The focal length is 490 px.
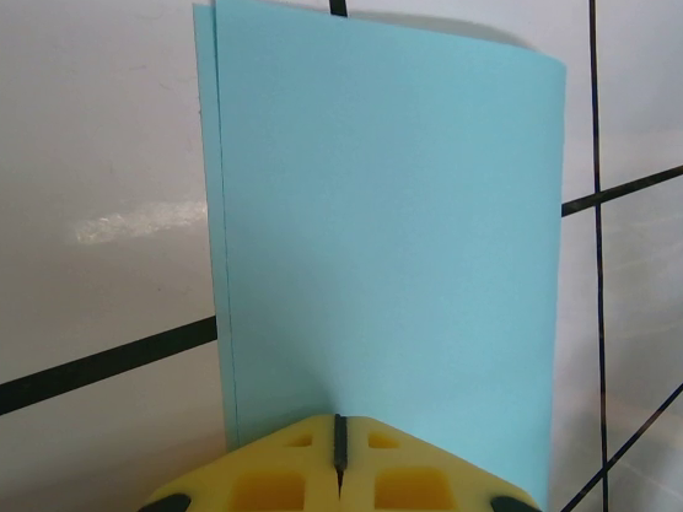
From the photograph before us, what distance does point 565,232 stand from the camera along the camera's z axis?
0.482ft

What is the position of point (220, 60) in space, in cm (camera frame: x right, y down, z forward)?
(-1.9, -3.1, 7.6)

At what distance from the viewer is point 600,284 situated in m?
0.164

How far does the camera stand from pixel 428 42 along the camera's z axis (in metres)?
0.104

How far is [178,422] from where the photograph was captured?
76 millimetres

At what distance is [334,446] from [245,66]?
6.3 cm

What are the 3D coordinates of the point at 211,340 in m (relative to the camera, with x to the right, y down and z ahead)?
(-0.021, 0.014, 0.078)

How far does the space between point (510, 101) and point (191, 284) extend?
0.093 m

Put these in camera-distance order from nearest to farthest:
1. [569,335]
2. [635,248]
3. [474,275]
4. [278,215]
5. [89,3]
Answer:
[89,3] → [278,215] → [474,275] → [569,335] → [635,248]

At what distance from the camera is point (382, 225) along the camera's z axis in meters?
0.100

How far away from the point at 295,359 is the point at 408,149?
0.161 feet

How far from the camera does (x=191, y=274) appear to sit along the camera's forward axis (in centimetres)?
7.5

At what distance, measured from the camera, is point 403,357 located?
106mm

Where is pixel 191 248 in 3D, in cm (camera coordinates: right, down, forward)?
(-2.3, -0.1, 7.5)

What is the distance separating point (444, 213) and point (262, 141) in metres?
0.048

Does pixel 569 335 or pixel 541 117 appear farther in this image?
pixel 569 335

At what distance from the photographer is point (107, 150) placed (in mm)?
67

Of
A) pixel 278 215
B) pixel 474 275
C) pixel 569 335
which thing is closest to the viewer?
pixel 278 215

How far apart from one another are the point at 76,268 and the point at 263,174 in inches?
1.27

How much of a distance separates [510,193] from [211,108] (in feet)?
0.269

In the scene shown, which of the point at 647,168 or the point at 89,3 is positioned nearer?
the point at 89,3

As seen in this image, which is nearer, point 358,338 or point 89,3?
point 89,3

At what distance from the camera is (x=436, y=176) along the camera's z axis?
109 millimetres
